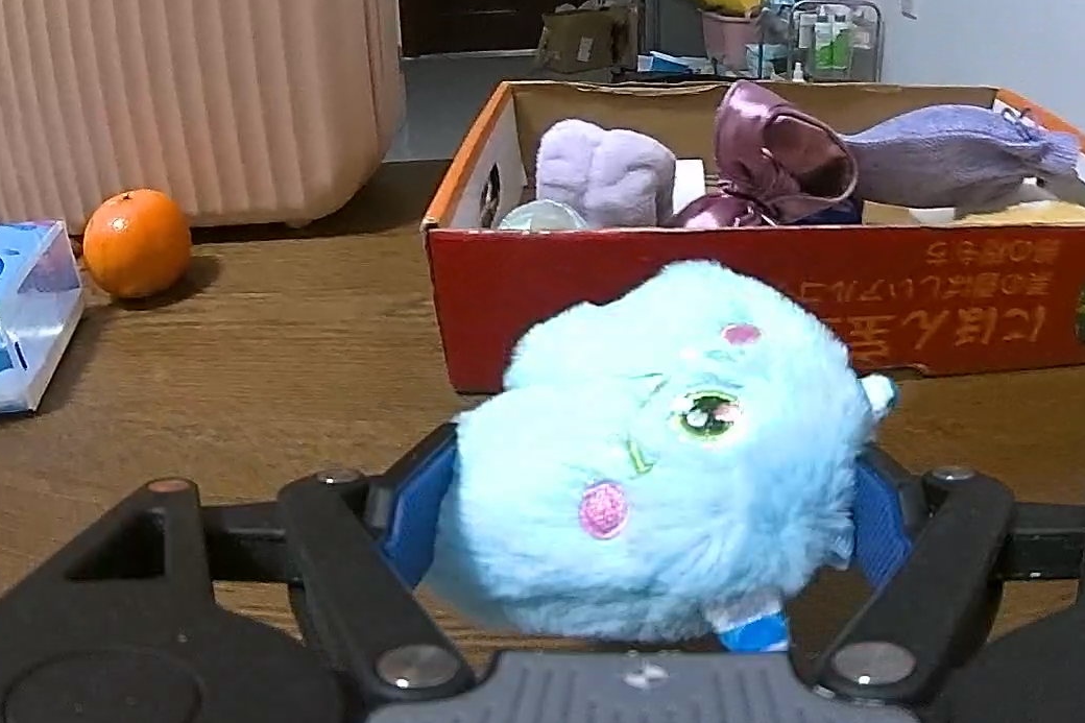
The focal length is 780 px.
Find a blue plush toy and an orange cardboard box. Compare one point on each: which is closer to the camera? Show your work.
Blue plush toy: pixel (655, 479), depth ~ 11.7 cm
Orange cardboard box: pixel (957, 295), depth ~ 28.1 cm
Compare the depths: 11.7 < 28.1
Closer: blue plush toy
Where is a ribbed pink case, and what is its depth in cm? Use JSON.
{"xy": [122, 46], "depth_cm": 35.7}
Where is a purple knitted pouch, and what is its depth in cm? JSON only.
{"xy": [940, 154], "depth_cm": 32.6}
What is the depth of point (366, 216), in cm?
45.0
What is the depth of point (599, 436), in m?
0.123
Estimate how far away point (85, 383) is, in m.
0.284
